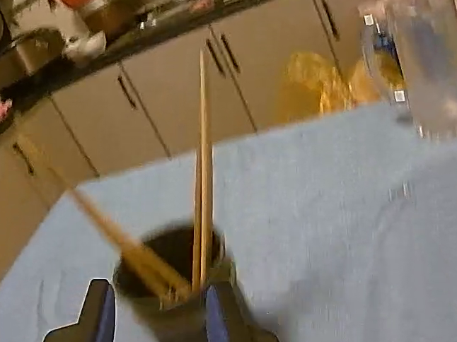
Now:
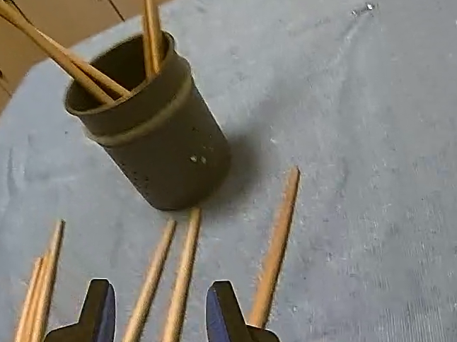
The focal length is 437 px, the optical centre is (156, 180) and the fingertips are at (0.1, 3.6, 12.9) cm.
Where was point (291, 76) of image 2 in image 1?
[324, 261]
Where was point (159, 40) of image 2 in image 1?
[209, 243]
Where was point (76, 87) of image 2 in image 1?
[123, 268]
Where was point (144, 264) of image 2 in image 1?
out of view
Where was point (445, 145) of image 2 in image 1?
out of view
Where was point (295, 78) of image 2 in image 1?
[328, 264]
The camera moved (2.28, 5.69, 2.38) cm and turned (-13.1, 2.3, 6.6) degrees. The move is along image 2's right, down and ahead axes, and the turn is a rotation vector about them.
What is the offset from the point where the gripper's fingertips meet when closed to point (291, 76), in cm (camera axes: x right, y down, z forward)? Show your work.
In image 1: (324, 261)
Lens distortion: too large to triangulate
Depth ≈ 33.8 cm
Right of the camera ≈ 11.0 cm
Down from the camera ≈ -8.5 cm
From the fingertips = (right, down, depth) - fingertips = (11.0, -8.5, 33.8) - (0.1, 3.6, 12.9) = (10.9, -12.1, 20.9) cm
Would the fingertips close on that exact spot? no
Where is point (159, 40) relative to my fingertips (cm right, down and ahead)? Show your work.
In image 1: (209, 243)
Lens distortion: small
Corrected for the turn = (209, 243) rotated by (13.1, -2.3, -6.6) degrees = (192, 137)
Parallax in y = 137 - 40 = 97 px
Pixels from centre = 137 - 180 = -43 px
Depth = (focal length × move down - pixels from centre × move ahead) / parallax = (437 × 5.69 - (-43) × 2.38) / 97 = (2486.53 - (-102.34)) / 97 = 2588.87 / 97 = 26.7 cm
Right of the camera ≈ 0.2 cm
Down from the camera ≈ -8.9 cm
From the fingertips = (right, down, depth) - fingertips = (0.2, -8.9, 26.7) - (0.1, 3.6, 12.9) = (0.1, -12.5, 13.8) cm
Would the fingertips close on that exact spot? no
